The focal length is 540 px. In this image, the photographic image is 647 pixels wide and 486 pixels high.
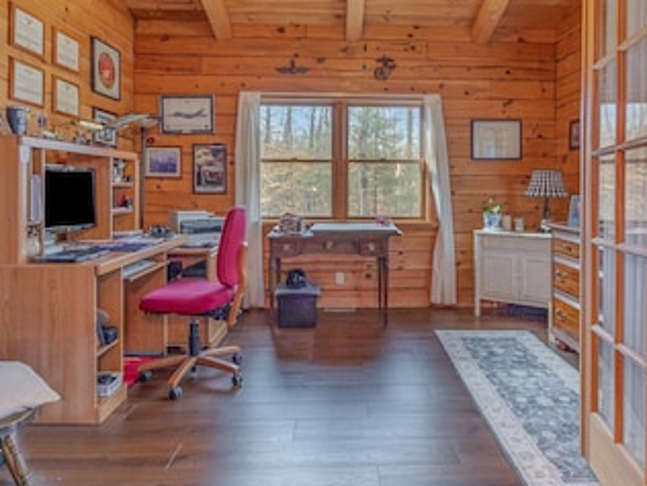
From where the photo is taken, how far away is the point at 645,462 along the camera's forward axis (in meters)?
1.56

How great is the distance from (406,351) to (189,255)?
67.7 inches

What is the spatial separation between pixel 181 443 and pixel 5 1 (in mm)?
2558

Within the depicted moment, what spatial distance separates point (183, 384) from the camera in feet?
10.6

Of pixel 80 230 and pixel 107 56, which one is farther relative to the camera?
pixel 107 56

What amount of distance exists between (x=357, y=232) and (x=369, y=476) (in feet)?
8.67

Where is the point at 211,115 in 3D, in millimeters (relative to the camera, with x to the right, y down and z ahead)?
(-1039, -1223, 5156)

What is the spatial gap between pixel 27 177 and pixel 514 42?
4387 millimetres

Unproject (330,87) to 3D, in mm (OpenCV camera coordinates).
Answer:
(90, -1516, 5128)

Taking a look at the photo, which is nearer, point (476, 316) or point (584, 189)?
point (584, 189)

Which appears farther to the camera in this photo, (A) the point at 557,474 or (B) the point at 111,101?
(B) the point at 111,101

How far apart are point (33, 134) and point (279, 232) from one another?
6.83 feet

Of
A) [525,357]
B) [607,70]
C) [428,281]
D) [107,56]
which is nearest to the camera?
[607,70]

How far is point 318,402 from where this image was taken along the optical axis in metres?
2.88

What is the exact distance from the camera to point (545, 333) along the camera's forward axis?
13.8 feet

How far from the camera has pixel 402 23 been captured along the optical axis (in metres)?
4.99

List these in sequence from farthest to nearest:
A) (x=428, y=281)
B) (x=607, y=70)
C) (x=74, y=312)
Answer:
(x=428, y=281), (x=74, y=312), (x=607, y=70)

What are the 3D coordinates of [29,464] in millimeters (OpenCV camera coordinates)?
(-1179, 890, 2330)

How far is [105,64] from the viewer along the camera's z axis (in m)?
4.38

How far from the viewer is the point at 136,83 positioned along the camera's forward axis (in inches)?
201

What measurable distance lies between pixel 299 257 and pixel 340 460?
3.11 meters

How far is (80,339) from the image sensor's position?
105 inches

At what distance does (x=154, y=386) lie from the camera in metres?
3.22
